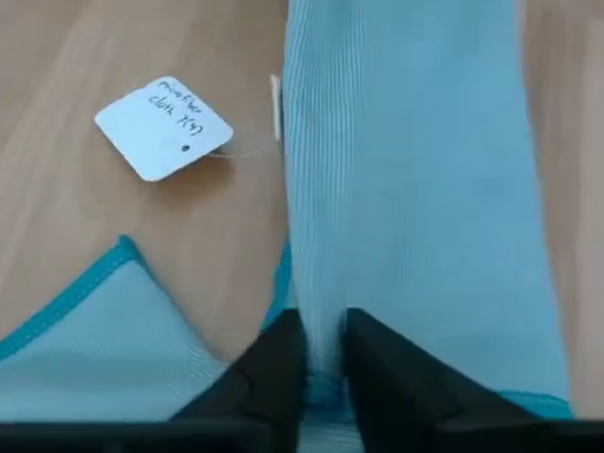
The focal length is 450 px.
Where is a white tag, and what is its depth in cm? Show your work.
Pixel: (161, 125)
Edges: (120, 152), (203, 102)
Size in pixels = √((203 − 120)² + (152 − 102)²) = 97 px
Real size ≈ 3.5 cm
Distance from the camera = focal length × real size ÷ size in pixels = 450 × 3.5 ÷ 97 = 16.2 cm
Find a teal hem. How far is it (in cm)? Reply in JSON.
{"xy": [123, 254], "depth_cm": 14.5}
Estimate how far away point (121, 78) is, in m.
0.174
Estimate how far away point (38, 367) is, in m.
0.128
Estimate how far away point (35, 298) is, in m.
0.142
